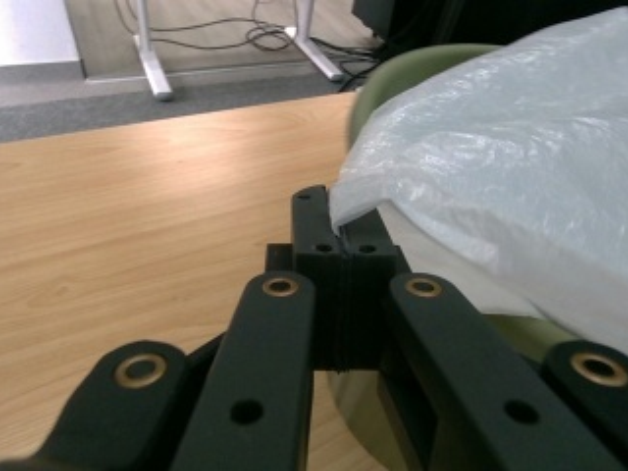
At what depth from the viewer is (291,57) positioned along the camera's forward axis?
1.983m

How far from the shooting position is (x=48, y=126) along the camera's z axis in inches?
54.43

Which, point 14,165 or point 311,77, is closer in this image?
point 14,165

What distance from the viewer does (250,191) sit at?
422 millimetres

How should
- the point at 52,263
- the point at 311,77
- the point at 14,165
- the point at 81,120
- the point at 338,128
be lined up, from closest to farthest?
the point at 52,263
the point at 14,165
the point at 338,128
the point at 81,120
the point at 311,77

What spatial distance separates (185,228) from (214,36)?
1923 mm

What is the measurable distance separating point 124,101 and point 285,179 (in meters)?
1.361

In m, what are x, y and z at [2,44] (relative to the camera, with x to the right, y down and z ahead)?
(-1.042, -0.641, 1.385)

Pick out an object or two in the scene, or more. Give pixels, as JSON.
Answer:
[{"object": "bag", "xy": [552, 167]}]

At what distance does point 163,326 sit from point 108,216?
126 millimetres

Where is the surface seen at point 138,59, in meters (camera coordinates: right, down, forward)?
(-0.726, -0.726, 1.731)

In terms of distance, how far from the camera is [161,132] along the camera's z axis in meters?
0.464

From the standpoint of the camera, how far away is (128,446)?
0.047m

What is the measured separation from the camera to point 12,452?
0.790 feet

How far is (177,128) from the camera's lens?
472 millimetres

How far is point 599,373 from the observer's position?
0.202 ft

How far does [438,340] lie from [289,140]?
448mm

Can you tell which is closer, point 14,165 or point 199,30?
point 14,165
